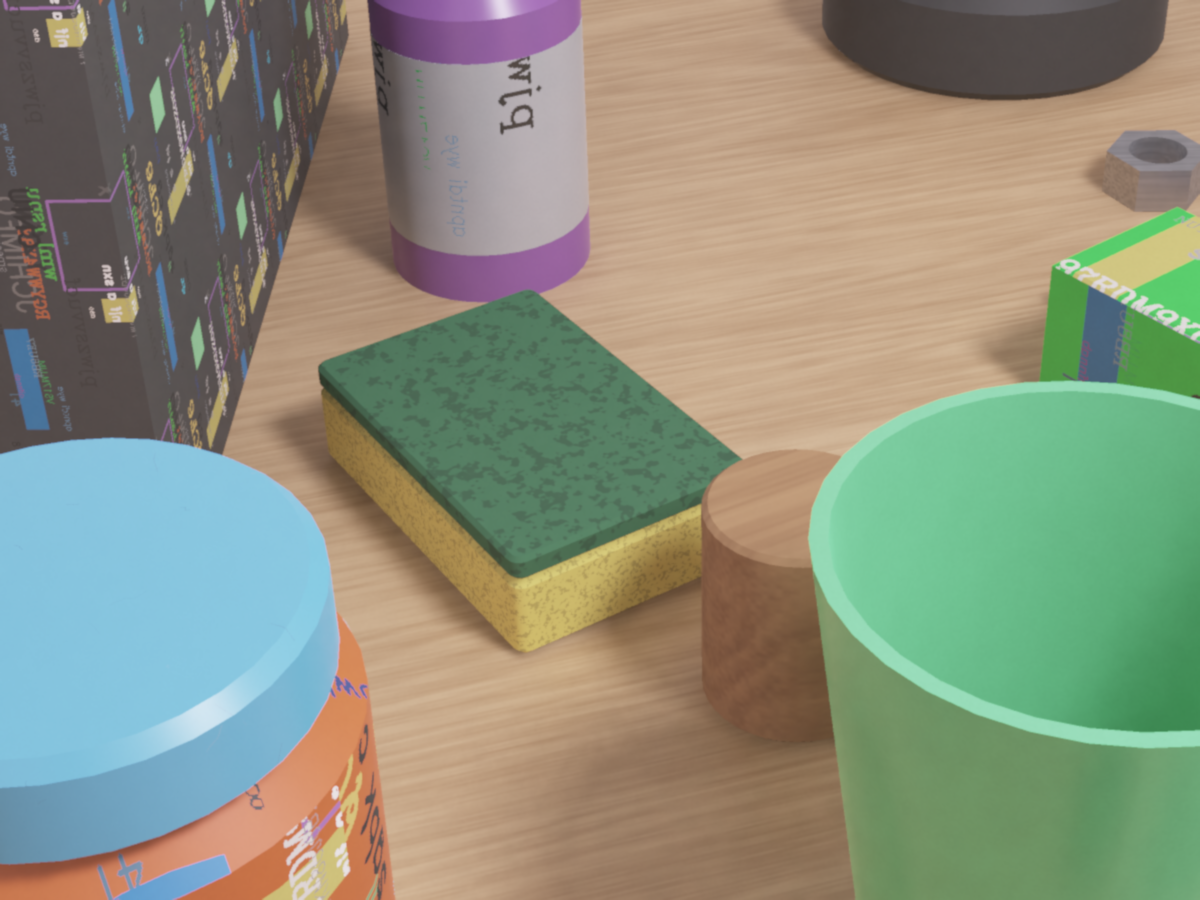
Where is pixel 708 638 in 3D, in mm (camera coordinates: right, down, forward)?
(22, 39, 431)

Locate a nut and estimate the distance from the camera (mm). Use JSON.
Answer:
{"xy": [1153, 170], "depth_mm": 600}

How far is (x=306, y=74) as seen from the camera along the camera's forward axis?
64.3 centimetres

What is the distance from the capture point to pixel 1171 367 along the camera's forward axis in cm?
49.0

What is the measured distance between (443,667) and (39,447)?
8.05 inches

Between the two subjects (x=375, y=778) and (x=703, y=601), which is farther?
(x=703, y=601)

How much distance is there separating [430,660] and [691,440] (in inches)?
3.04

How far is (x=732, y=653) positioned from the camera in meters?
0.424

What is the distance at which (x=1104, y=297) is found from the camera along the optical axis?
19.67 inches

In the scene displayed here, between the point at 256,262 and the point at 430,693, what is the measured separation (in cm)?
16.6

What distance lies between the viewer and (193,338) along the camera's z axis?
49.1 centimetres

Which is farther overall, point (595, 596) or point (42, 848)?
point (595, 596)

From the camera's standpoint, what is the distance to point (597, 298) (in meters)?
0.578

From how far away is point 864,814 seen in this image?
329mm

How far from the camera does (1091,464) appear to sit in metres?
0.356

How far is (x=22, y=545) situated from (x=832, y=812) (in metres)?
0.215

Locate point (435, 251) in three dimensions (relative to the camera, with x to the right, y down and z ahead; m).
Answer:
(-0.045, -0.055, 0.573)

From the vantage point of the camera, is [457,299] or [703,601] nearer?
[703,601]
